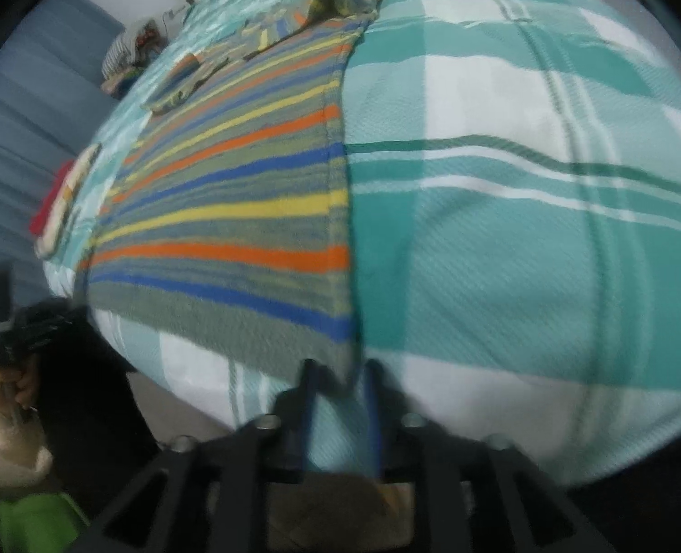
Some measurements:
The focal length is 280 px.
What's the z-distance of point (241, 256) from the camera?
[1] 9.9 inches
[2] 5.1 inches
[2]
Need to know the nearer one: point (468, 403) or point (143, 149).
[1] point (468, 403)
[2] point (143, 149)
[1]
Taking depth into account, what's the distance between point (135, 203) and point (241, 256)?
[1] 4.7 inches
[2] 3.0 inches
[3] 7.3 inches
[3]
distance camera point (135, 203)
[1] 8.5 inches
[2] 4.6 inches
[1]
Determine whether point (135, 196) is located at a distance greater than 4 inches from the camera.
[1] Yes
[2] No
[1]
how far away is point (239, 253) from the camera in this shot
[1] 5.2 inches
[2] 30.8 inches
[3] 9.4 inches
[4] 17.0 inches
[1]
